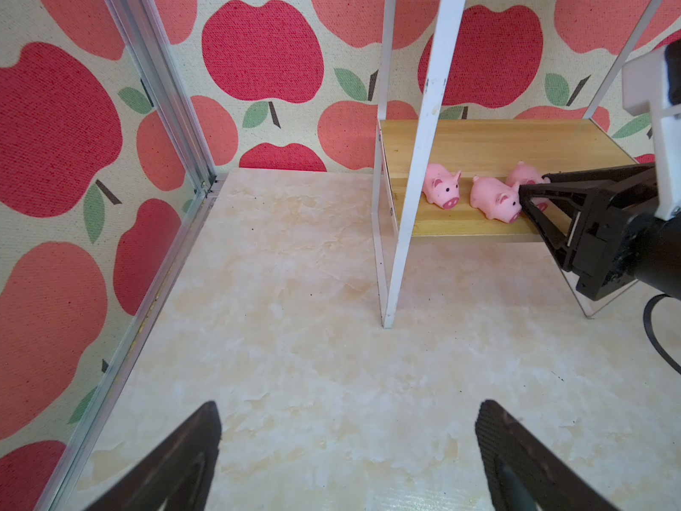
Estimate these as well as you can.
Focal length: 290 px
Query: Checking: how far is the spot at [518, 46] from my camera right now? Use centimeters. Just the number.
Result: 41.9
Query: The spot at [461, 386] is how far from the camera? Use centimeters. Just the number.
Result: 33.6
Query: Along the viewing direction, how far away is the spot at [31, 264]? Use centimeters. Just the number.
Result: 30.4
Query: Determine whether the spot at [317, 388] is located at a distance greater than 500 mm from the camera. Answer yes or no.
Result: No.
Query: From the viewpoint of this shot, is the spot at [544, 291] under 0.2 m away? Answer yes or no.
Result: No.
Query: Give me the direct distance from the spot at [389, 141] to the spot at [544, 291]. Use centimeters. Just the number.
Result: 30.4
